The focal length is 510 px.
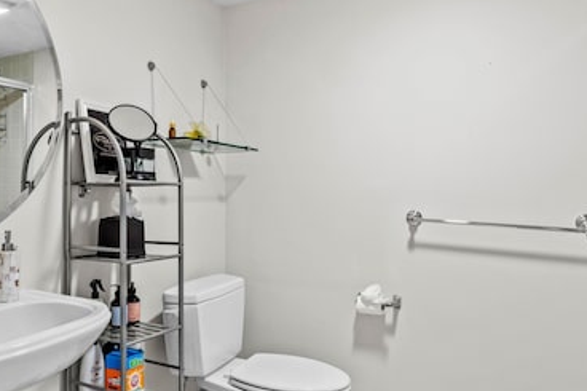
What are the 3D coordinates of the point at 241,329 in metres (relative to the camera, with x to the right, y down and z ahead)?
(-0.27, 0.67, 2.53)

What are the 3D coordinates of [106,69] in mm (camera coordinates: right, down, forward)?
(-754, -506, 1952)

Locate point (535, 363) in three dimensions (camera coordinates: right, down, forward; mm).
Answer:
(947, 674, 2235)

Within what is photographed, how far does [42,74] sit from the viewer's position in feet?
5.44

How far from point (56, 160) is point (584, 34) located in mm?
2065

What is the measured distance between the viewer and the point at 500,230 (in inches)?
90.3

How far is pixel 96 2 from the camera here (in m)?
1.91

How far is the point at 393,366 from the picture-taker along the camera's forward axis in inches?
96.5

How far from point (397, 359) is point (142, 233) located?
1.33 metres

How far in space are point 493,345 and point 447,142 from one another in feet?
2.88

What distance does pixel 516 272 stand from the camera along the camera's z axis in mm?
2265

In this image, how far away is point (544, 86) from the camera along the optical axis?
2.25 metres

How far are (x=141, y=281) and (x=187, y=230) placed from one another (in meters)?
0.41

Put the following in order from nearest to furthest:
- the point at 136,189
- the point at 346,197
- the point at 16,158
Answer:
the point at 16,158, the point at 136,189, the point at 346,197

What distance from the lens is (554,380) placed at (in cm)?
221

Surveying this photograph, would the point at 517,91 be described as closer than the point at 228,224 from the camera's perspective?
Yes

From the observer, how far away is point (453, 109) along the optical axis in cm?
238

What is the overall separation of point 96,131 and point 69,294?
2.01 ft

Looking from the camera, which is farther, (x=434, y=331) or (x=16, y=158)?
(x=434, y=331)

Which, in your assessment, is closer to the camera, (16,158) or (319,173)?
(16,158)

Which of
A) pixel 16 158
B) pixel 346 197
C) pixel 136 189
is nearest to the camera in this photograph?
pixel 16 158

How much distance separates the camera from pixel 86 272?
185cm

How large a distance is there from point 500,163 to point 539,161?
0.14 m
